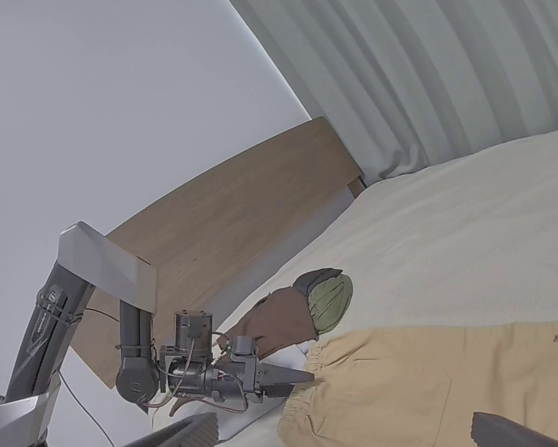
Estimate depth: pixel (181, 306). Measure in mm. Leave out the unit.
954
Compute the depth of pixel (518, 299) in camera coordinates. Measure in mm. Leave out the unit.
272
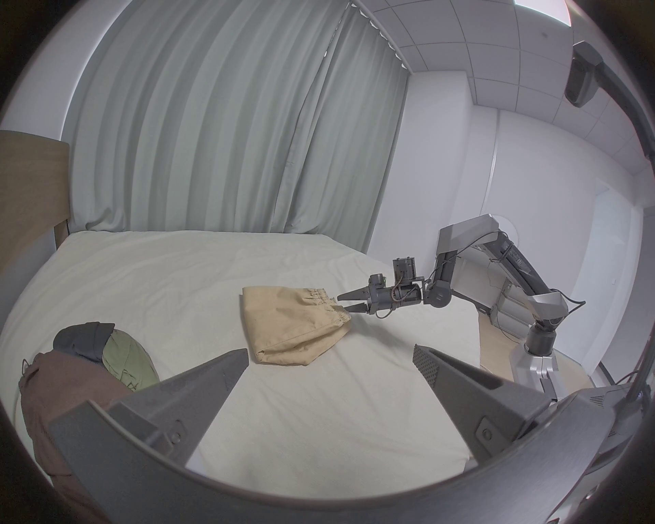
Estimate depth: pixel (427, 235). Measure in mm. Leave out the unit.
2007
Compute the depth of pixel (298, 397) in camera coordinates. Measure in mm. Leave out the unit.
267
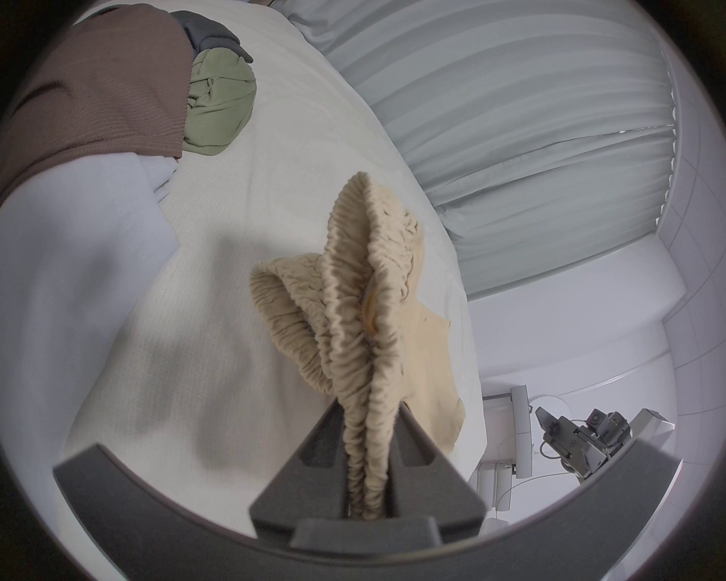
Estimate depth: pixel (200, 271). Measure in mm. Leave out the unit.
106
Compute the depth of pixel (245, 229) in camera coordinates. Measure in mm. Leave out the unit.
140
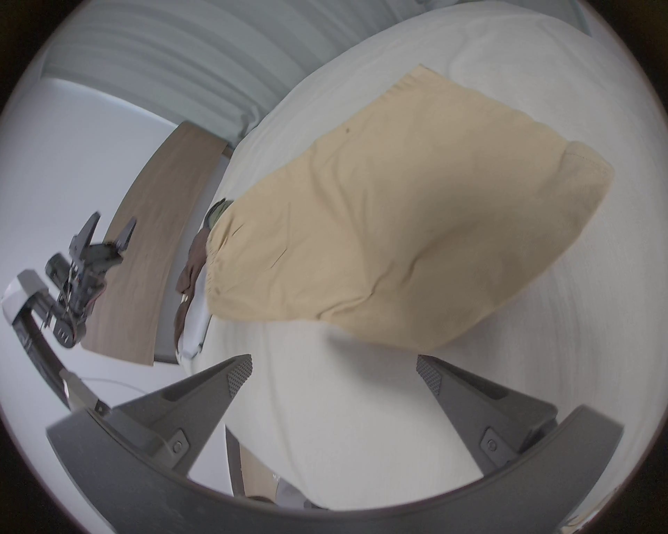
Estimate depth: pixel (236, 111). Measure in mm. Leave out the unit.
867
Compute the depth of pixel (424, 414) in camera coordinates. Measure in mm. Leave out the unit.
88
